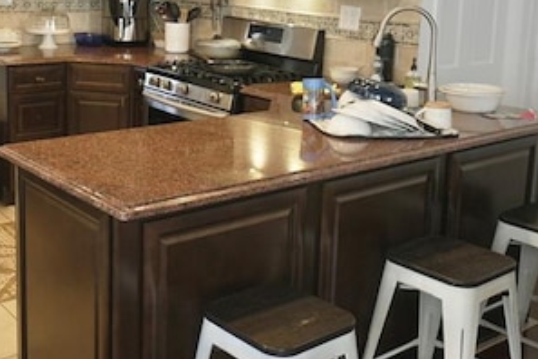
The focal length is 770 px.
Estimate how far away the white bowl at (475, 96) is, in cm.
308.8
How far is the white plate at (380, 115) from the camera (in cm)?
265.8
